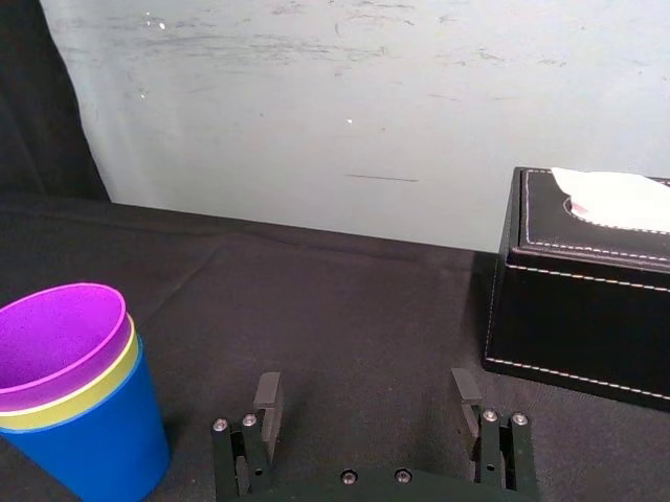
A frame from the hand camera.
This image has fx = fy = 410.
Operator: Can you tell how far the black leather tissue box seen at (586, 282) is from the camera? Give it in meters. Digits only.
Robot: 0.214
Operator: Checking: how far is the point at (13, 256) from my camera right now? Give it in meters. Digits only.
Robot: 0.424
Operator: Give me the direct distance from the point at (13, 256) to the black leather tissue box seen at (586, 282). Give it in meters. Digits only.
Robot: 0.513
Operator: What's the depth to the point at (130, 482)? Give it in meters. Digits only.
Robot: 0.193
Operator: The point at (148, 174) farther than the point at (181, 430) by? Give it in meters. Digits only.
Robot: 0.604
Operator: how much deeper in the frame is the point at (181, 267) than the point at (197, 334)
Give it in meters. Digits only.
Robot: 0.079
Operator: So how far away from us is the point at (32, 324) in this picture? Give it in meters. Digits only.
Robot: 0.189
Operator: Roughly how far is the point at (181, 430) from the point at (130, 482) in the actual scene? Give it in meters. Digits only.
Robot: 0.054
